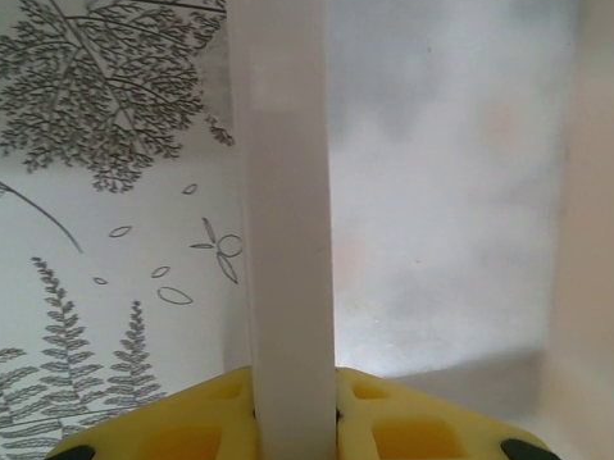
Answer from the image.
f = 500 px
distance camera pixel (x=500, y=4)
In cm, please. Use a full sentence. Relative to the camera, pixel (x=500, y=4) sits at a depth of 13.9 cm.
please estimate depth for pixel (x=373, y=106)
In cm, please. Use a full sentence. The camera sees pixel (x=373, y=106) at a depth of 13.8 cm.
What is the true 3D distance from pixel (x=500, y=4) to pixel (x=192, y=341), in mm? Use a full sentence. Measured point to point, pixel (x=500, y=4) and pixel (x=192, y=341) are 130 mm apart.
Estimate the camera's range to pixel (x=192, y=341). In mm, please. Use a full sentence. In this image, the depth of pixel (x=192, y=341) is roughly 145 mm.
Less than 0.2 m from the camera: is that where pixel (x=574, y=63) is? Yes
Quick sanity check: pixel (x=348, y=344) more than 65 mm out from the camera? Yes
